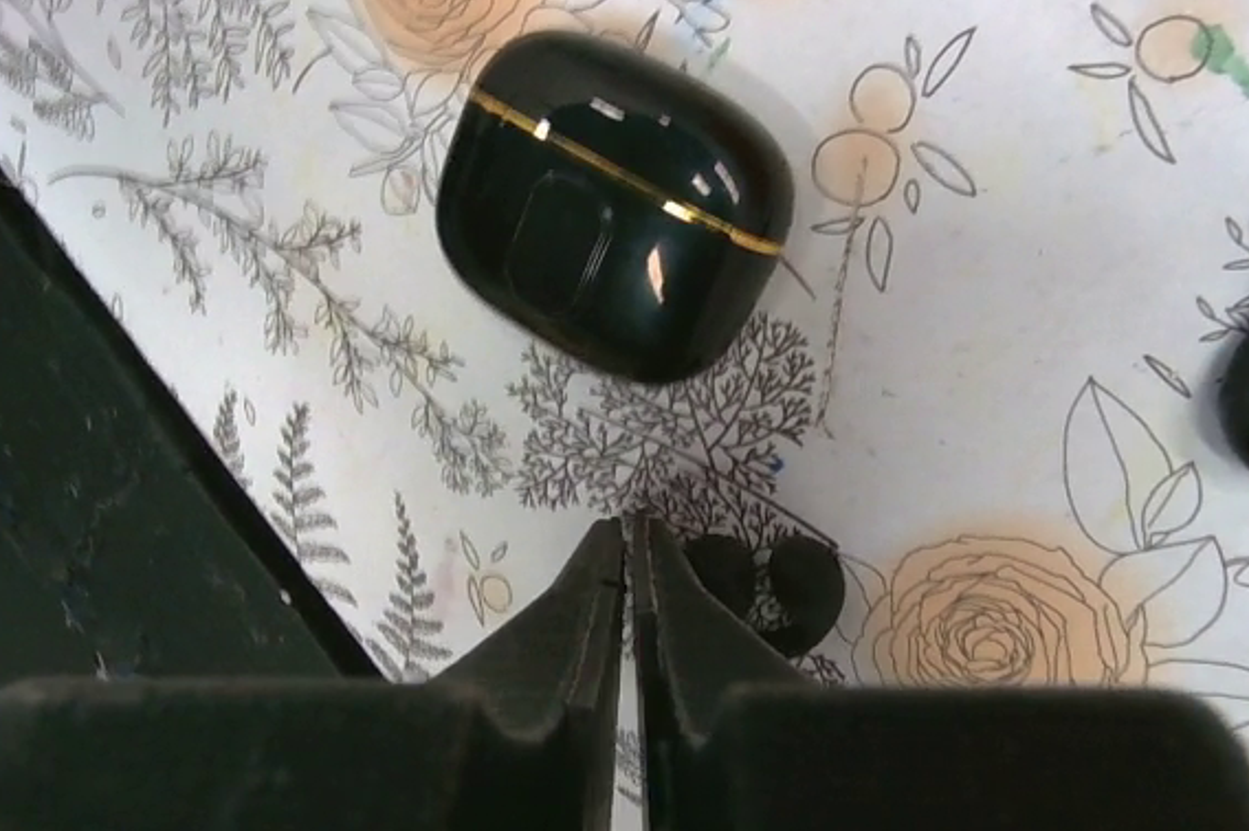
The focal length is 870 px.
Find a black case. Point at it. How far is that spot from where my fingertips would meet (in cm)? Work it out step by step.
Where the fingertips would meet: pixel (628, 538), depth ~ 14.9 cm
Black case: pixel (614, 207), depth ~ 11.9 cm
Ahead = object depth - fingertip depth = 11.9 - 14.9 = -3.0 cm
Right of the fingertips ~ -0.2 cm
Down from the fingertips ~ -4.9 cm
Straight-line distance = sqrt(ahead**2 + right**2 + down**2) = sqrt((-3.0)**2 + (-0.2)**2 + (-4.9)**2) = 5.7 cm
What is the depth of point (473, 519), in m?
0.168
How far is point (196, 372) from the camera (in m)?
0.189
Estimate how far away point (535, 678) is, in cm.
8.0
